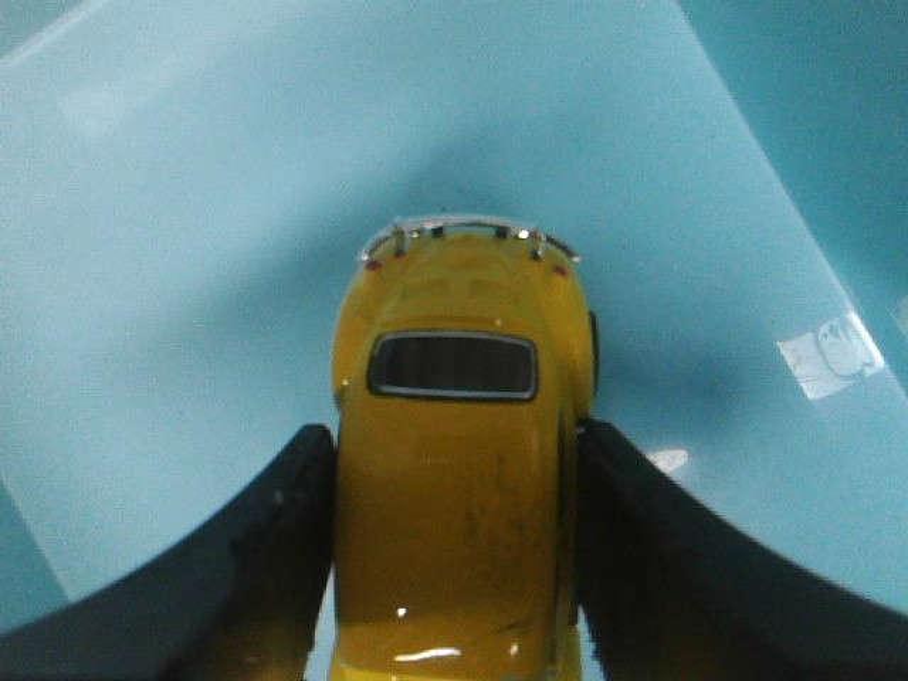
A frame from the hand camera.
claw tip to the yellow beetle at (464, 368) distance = 2.6 centimeters
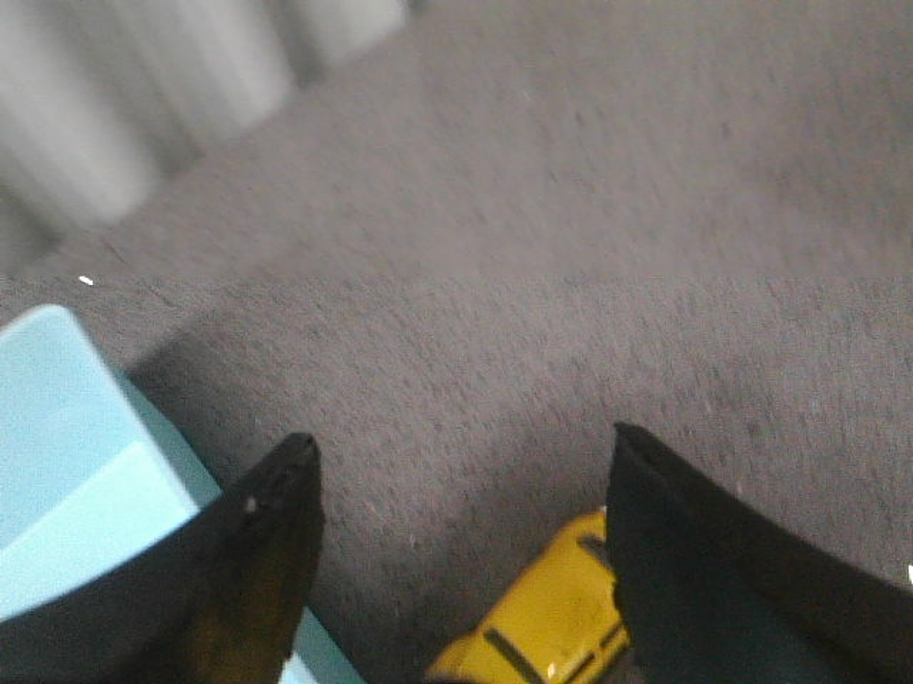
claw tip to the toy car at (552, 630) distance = 14.8 centimeters
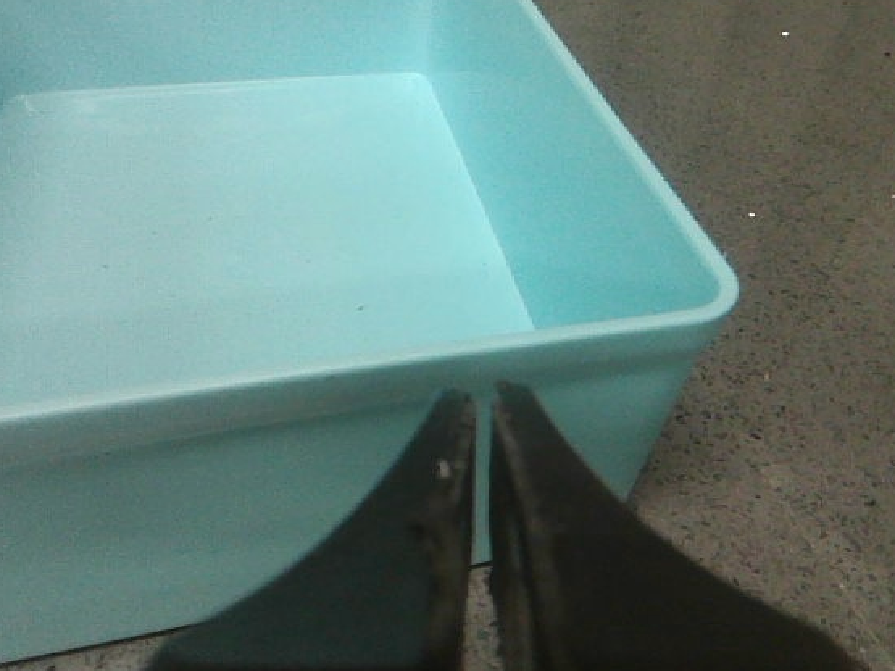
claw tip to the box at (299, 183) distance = 27.3 centimeters
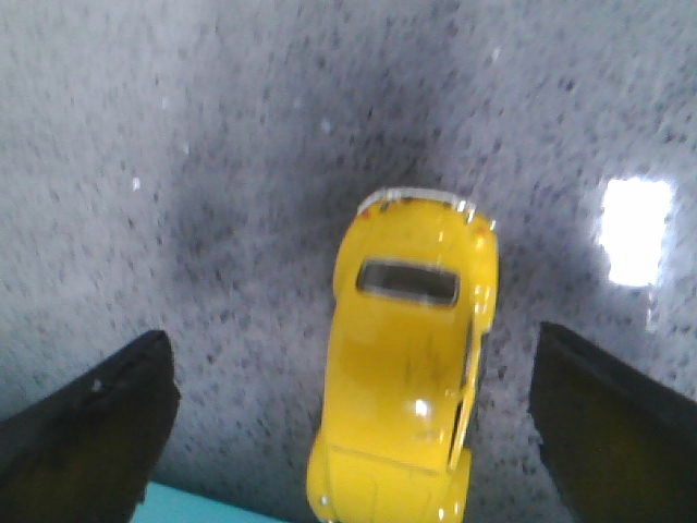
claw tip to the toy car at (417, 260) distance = 3.3 centimeters
